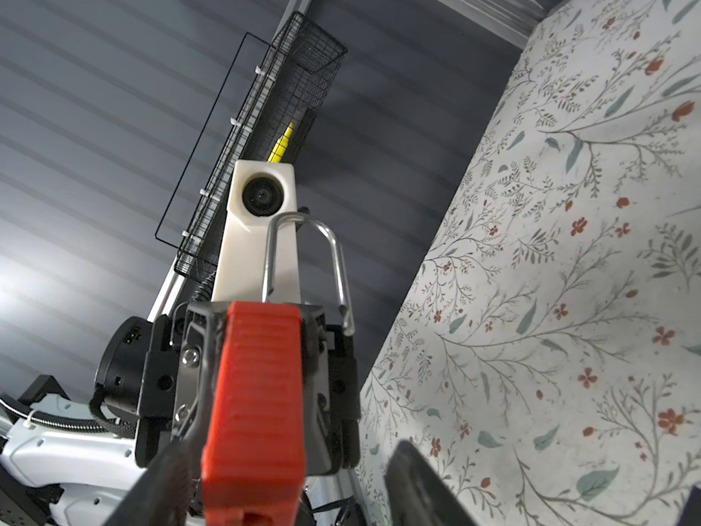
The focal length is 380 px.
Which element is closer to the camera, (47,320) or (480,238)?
(480,238)

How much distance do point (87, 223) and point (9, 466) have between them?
0.412 meters

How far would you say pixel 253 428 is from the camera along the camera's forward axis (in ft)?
0.249

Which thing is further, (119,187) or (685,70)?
(119,187)

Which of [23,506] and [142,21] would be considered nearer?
[23,506]

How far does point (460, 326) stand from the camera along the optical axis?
48.2 centimetres

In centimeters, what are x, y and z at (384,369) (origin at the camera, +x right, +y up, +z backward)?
(4.7, -15.8, -62.2)

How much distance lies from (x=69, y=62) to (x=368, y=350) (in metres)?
0.708

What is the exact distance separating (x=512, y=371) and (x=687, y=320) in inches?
5.42

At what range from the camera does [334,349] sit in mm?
195

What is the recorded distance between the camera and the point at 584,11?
53.2 cm

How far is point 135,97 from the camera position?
585 mm

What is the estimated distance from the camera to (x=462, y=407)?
41.6 centimetres

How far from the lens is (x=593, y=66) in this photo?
0.463 metres

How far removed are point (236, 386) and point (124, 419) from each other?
21.0 cm

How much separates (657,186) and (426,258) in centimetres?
35.1

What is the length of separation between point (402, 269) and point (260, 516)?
2.134 feet

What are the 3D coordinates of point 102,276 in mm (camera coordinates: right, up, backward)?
(-442, -23, -609)

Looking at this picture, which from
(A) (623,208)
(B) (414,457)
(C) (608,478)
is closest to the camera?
(B) (414,457)

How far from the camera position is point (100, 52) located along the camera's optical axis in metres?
0.566

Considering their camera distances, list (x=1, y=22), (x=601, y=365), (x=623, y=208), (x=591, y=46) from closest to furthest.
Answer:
(x=601, y=365)
(x=623, y=208)
(x=591, y=46)
(x=1, y=22)

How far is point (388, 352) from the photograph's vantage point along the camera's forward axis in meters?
0.633

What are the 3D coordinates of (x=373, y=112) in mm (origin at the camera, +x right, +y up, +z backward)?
(36, 253, -678)
